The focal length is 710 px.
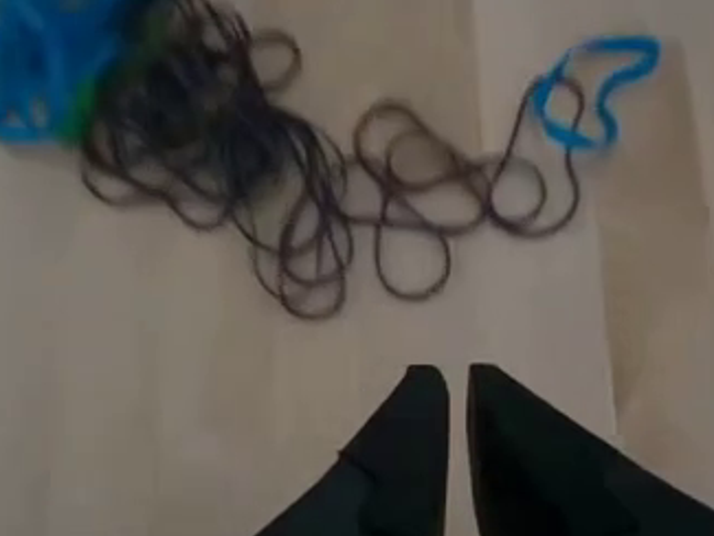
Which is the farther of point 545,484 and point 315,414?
point 315,414

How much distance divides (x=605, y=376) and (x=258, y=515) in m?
0.14

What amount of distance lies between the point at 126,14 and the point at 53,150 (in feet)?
0.22

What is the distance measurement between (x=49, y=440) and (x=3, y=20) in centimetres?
18.2

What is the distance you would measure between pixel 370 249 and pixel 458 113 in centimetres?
6.9

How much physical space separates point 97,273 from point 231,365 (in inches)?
2.83

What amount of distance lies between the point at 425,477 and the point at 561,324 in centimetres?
20.7

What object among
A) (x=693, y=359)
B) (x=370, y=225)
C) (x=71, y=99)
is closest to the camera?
(x=693, y=359)

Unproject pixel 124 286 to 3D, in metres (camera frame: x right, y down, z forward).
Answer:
(-0.095, 0.008, 0.297)

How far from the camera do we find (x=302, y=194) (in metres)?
0.29

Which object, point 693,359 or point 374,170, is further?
point 374,170

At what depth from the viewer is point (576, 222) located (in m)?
0.28

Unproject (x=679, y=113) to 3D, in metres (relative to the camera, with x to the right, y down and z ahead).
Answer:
(0.132, -0.063, 0.282)

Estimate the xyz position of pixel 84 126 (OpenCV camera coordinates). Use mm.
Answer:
(-118, -62, 317)

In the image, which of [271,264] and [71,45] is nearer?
[271,264]

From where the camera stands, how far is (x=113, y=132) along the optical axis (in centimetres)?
31.1

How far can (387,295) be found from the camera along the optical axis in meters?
0.28

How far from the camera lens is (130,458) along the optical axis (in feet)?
0.90

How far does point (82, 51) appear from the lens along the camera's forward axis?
1.042ft

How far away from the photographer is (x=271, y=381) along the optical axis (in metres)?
0.28

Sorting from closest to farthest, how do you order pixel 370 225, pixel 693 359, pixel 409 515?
pixel 409 515 < pixel 693 359 < pixel 370 225

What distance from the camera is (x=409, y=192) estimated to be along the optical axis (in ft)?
0.95

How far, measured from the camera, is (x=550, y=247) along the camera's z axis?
27.4 cm
